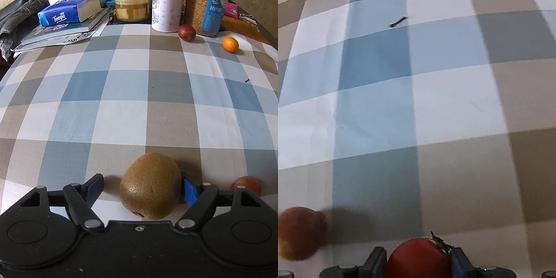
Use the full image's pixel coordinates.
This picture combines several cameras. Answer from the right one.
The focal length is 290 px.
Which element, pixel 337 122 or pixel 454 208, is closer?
pixel 454 208

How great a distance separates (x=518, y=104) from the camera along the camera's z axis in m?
0.213

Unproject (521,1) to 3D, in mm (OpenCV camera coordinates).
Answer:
(103, -141, 265)

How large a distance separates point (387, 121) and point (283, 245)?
0.387ft

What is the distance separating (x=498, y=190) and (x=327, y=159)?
0.422 feet

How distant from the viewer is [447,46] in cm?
25.1

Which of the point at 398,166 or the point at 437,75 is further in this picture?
the point at 437,75

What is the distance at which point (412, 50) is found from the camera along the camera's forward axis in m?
0.258

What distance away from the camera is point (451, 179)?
0.645ft

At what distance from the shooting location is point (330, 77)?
26.3 centimetres

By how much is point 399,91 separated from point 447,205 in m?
0.101

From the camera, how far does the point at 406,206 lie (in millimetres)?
194

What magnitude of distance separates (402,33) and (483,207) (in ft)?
0.581

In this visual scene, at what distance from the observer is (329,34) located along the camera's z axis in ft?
0.968

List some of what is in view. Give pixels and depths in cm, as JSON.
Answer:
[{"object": "red tomato", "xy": [417, 271], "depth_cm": 11.8}, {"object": "small dark scrap", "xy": [398, 21], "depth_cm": 28.0}, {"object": "red-brown fruit", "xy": [296, 233], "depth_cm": 16.8}]

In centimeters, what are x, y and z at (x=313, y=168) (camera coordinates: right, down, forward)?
(-8.1, 2.1, 22.3)

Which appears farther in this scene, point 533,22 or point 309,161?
point 533,22

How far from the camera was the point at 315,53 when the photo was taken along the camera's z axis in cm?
28.5
